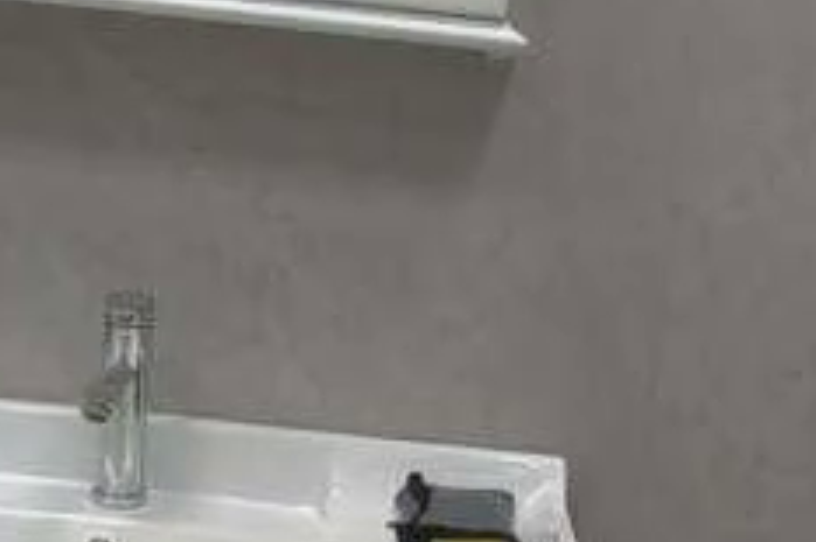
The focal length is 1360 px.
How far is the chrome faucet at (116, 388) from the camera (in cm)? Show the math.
Physical size ~ 19.8 cm
Opposite edges: (111, 508), (121, 292)
Size in the image = sqrt((121 - 111)**2 + (508 - 292)**2) = 216 px
Depth = focal length * physical size / size in the image = 1360 * 19.8 / 216 = 124.7 cm
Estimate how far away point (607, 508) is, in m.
1.30
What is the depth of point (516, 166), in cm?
124.2
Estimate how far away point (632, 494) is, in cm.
129.9
